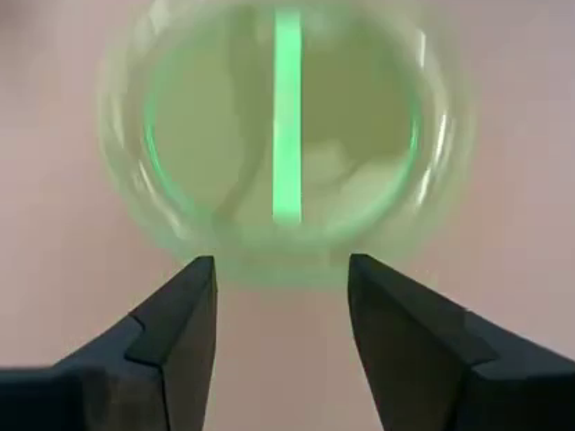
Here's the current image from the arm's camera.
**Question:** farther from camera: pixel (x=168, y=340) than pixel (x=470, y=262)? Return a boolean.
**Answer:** False

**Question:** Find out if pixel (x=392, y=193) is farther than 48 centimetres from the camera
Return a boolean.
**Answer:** False

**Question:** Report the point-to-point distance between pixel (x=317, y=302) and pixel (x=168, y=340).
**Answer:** About 12.2 centimetres apart.

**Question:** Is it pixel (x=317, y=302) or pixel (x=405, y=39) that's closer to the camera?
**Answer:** Pixel (x=317, y=302) is closer.

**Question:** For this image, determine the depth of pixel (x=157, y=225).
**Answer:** The depth is 18.6 centimetres.

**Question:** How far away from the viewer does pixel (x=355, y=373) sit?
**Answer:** Roughly 17.6 centimetres from the viewpoint.

